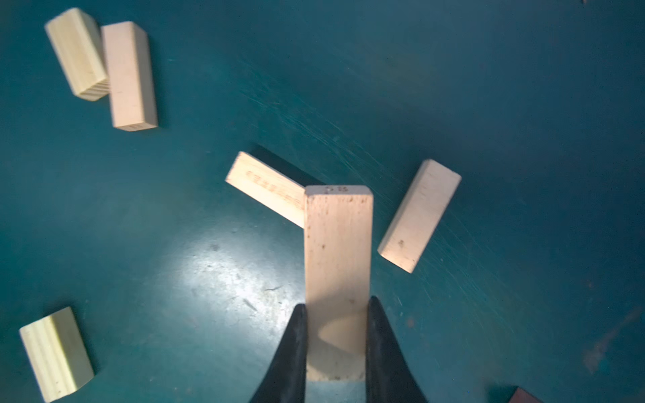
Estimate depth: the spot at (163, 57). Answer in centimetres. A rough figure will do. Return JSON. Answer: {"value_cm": 19}
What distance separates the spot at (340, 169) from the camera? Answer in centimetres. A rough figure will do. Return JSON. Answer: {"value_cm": 18}
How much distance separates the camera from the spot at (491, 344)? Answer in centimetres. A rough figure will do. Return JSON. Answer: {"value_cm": 17}
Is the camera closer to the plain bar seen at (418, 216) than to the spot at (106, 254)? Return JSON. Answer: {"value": true}
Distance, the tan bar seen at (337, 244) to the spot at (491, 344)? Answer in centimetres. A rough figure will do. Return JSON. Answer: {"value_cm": 18}
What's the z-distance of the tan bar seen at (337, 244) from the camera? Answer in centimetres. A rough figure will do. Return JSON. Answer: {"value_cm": 8}
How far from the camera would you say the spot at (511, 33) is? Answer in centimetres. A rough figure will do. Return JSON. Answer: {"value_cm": 17}
